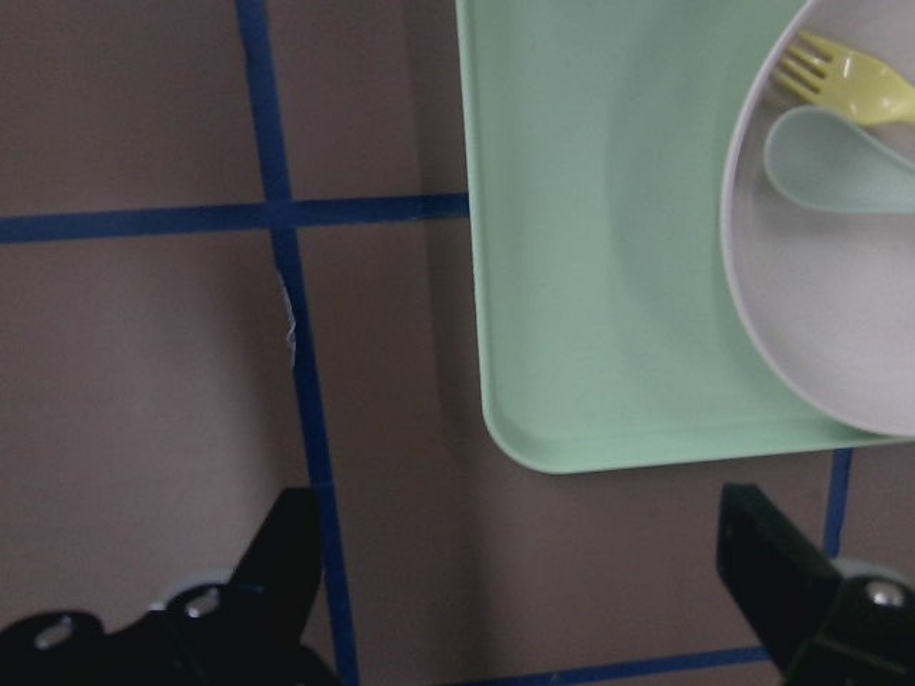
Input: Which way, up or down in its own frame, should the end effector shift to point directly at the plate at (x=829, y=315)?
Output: You'd move up.
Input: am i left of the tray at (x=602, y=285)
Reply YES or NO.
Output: YES
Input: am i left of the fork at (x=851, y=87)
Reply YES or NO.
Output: YES
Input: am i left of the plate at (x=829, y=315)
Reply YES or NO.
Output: YES
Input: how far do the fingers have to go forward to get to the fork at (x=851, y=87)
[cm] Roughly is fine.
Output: 12 centimeters ahead.
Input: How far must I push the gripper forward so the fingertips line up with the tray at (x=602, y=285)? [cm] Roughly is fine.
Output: 12 centimeters or so.
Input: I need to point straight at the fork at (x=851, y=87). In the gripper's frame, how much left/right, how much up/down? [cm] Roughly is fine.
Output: Go 13 centimeters to the right and 11 centimeters up.
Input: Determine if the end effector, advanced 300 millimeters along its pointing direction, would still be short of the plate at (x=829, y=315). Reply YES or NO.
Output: NO
